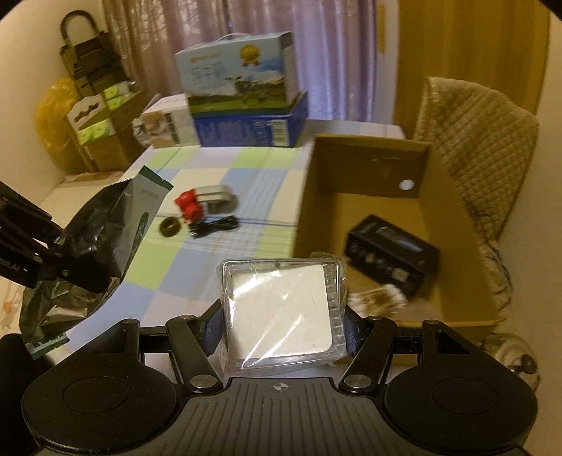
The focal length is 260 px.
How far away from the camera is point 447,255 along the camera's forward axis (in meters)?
0.311

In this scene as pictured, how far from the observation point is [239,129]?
24.35 inches

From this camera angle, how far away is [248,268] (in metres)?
0.128

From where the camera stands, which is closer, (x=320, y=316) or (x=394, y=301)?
(x=320, y=316)

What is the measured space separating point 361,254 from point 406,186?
0.672ft

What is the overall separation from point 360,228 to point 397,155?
0.543 ft

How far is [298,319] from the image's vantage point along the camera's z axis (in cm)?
11.2

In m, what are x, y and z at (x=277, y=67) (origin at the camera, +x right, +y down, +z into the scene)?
(-0.005, -0.378, 0.474)

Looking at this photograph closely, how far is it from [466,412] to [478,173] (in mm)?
847

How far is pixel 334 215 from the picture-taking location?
45.6 cm

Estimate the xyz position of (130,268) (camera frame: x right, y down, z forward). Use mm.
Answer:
(-273, 47, 427)

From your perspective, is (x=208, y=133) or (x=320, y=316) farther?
(x=208, y=133)

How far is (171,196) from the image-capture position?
1.820ft

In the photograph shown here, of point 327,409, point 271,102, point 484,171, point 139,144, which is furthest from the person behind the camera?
point 139,144

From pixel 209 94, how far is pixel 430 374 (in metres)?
0.678

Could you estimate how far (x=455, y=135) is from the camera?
1.863ft

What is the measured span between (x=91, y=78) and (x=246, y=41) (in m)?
1.652

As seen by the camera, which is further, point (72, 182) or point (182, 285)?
point (72, 182)

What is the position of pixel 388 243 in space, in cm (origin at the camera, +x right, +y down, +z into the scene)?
(14.6, 0.0, 33.3)

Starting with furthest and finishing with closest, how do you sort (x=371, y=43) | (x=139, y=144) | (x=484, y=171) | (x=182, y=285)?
(x=139, y=144) → (x=371, y=43) → (x=484, y=171) → (x=182, y=285)

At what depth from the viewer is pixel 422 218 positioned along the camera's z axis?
1.412 ft

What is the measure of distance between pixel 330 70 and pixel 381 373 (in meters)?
1.577

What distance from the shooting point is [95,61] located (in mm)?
1197
